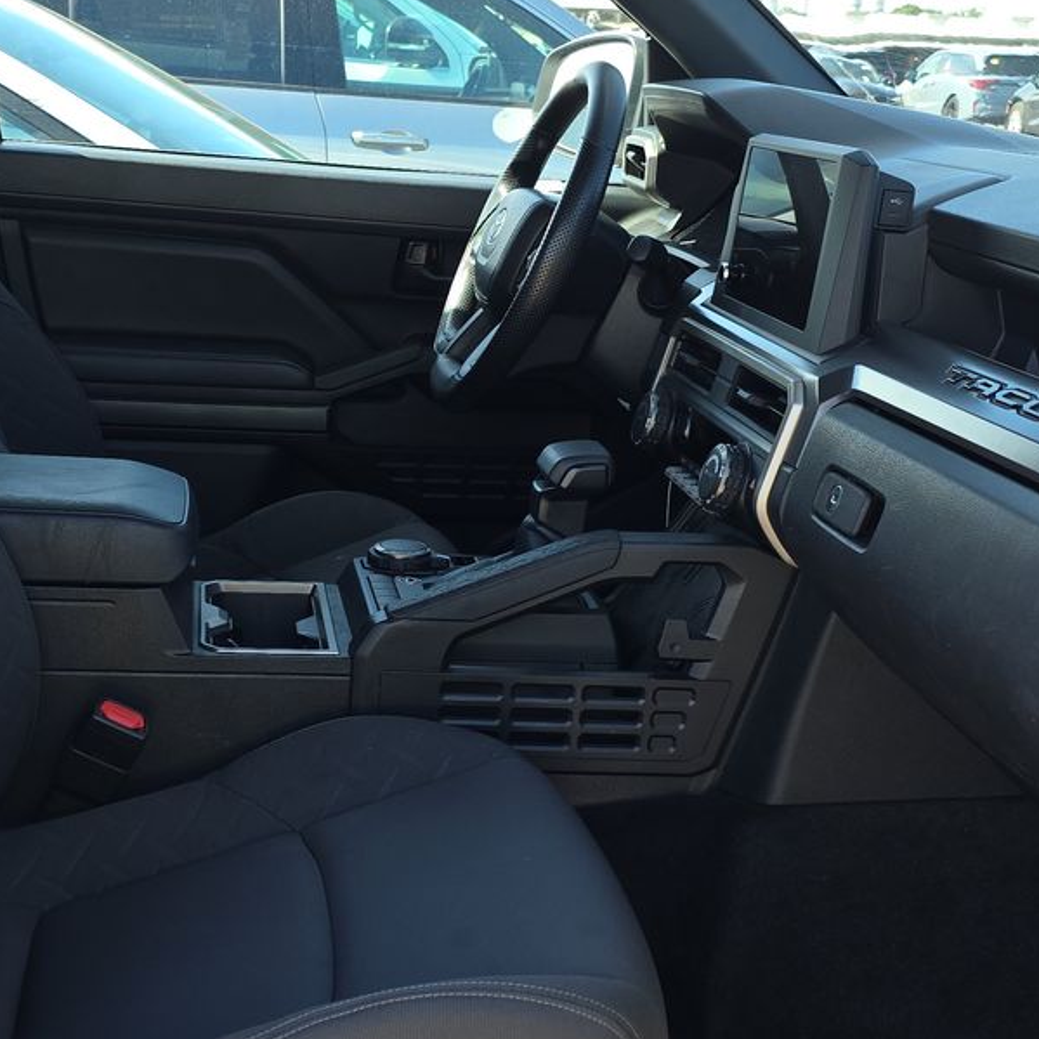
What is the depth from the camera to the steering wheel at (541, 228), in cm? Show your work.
Edge pixels: (611, 62), (454, 397)
Physical span across the view ≈ 38.4 cm
Span in the image = sqrt((611 - 454)^2 + (397 - 62)^2) = 370 px
Focal length ≈ 1840 px
Depth = focal length * physical span / span in the image = 1840 * 38.4 / 370 = 191.0 cm
